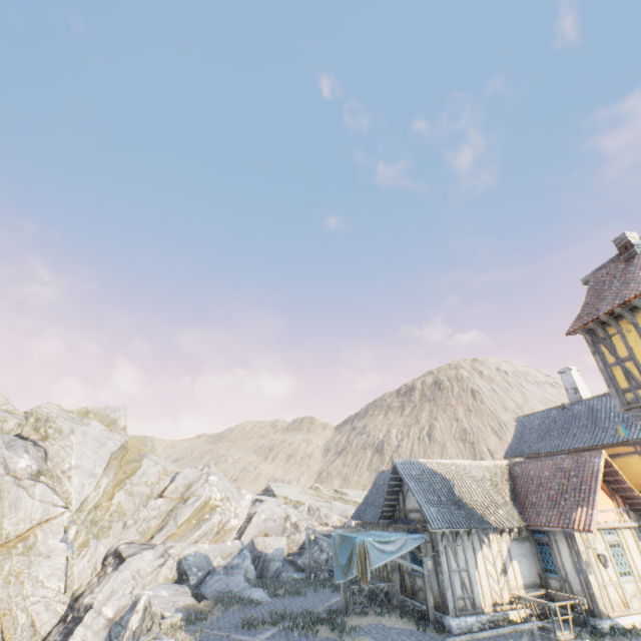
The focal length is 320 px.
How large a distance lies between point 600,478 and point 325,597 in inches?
584

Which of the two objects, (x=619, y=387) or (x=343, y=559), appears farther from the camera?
(x=343, y=559)

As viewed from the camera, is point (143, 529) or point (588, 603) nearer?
point (588, 603)

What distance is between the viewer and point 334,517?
28.8 meters

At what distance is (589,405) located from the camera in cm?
2011

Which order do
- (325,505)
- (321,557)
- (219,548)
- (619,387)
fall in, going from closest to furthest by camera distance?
1. (619,387)
2. (219,548)
3. (321,557)
4. (325,505)

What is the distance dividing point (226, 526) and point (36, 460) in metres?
13.7

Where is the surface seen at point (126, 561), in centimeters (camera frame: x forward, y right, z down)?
(1914, -1157, 1439)

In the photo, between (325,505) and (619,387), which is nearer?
(619,387)

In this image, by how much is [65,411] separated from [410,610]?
92.8 feet

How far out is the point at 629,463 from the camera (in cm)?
1648

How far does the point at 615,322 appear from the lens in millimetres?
10789

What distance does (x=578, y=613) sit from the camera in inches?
480

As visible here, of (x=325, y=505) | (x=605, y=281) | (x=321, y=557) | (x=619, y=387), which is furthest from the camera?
(x=325, y=505)

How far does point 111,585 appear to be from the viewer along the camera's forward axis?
17875mm

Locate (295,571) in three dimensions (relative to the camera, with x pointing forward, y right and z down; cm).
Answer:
(2183, -167, 1709)

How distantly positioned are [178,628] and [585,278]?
22.9 m

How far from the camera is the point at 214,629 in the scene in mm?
13242

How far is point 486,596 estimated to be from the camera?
1365 centimetres

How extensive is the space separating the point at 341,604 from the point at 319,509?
13.7 meters

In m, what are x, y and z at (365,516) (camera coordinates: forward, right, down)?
(20.84, 2.90, 12.73)

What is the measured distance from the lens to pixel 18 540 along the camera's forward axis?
18.0 m

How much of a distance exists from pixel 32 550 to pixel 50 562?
3.95 feet
